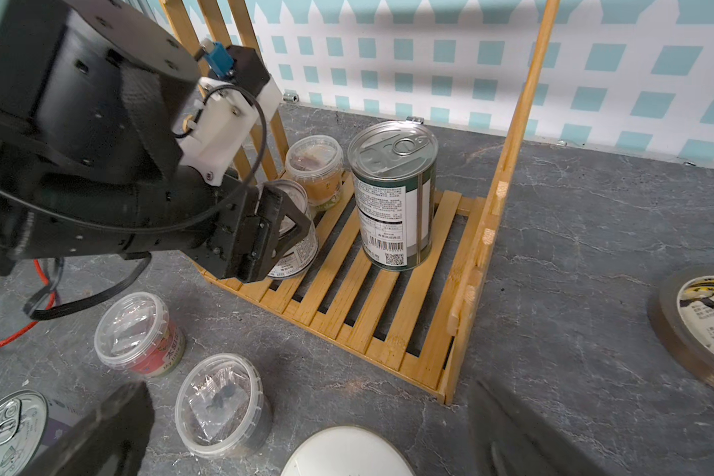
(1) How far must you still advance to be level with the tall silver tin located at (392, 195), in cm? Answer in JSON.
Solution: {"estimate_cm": 20.2}
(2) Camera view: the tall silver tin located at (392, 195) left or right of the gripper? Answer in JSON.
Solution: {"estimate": "right"}
